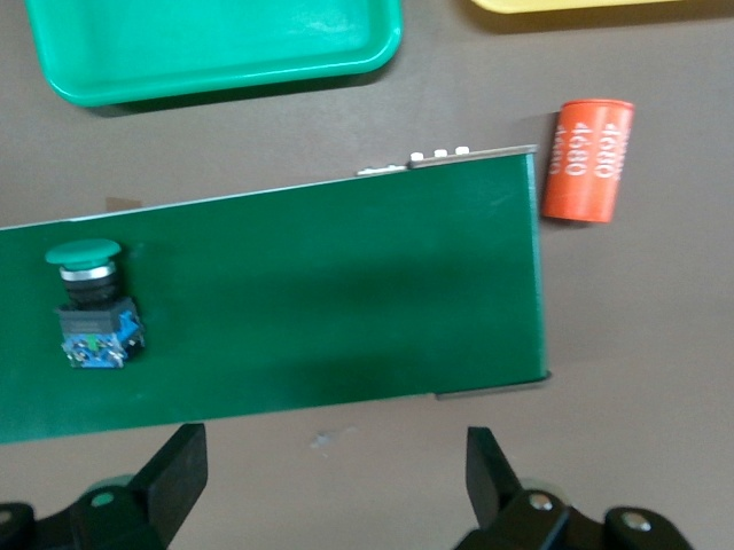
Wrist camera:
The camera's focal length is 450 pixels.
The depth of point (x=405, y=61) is 32.6 cm.
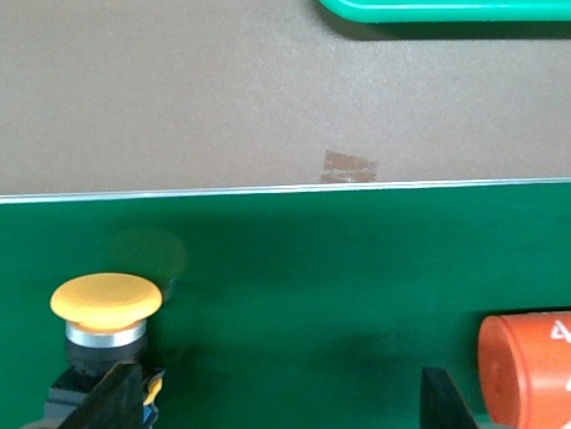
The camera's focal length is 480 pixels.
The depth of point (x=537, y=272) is 19.0 cm.
